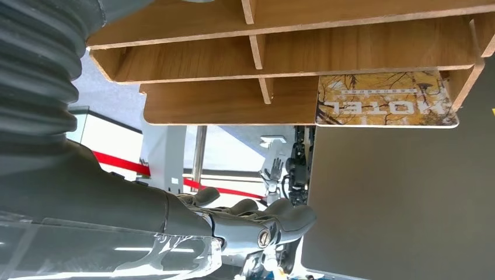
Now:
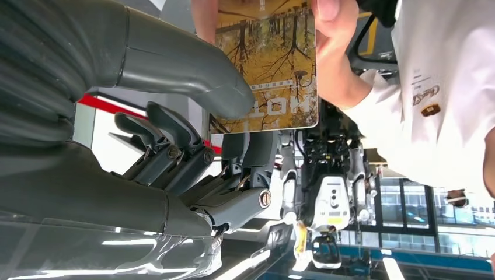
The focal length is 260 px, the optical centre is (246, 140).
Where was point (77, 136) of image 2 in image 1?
hidden
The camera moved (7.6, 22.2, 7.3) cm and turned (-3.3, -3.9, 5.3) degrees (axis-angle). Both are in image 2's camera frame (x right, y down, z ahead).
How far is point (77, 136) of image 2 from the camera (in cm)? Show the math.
Same point in image 1: hidden, so can't triangulate
Depth by eye ≈ 363.5 cm
